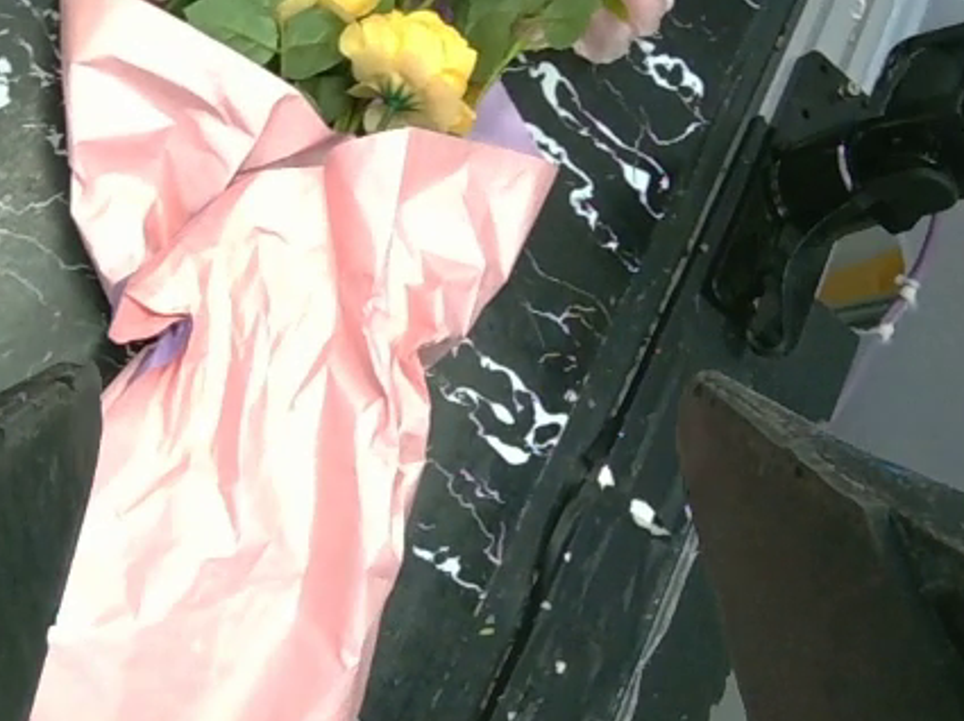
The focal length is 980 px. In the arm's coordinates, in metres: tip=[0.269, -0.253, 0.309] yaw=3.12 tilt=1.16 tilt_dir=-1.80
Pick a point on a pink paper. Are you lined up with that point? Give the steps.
Pink paper: at (327, 246)
Spot straight below the gripper: (93, 457)
Offset right in the picture ≈ 0.078 m
Offset up in the picture ≈ 0.085 m
Picture right, in the arm's axes = (cos(yaw), sin(yaw)) = (cos(3.12), sin(3.12)) = (-1.000, 0.022)
Picture up, in the arm's axes = (-sin(yaw), cos(yaw)) = (-0.022, -1.000)
Move = offset right × picture right + offset up × picture up = 0.078 × (-1.000, 0.022) + 0.085 × (-0.022, -1.000) = (-0.080, -0.083) m
Goal = tip + move = (0.269, -0.253) + (-0.080, -0.083) = (0.189, -0.336) m
Length of the move = √((-0.080)² + (-0.083)²) = 0.115 m
Lined up (within 0.02 m)? 0.115 ≥ 0.02, so no
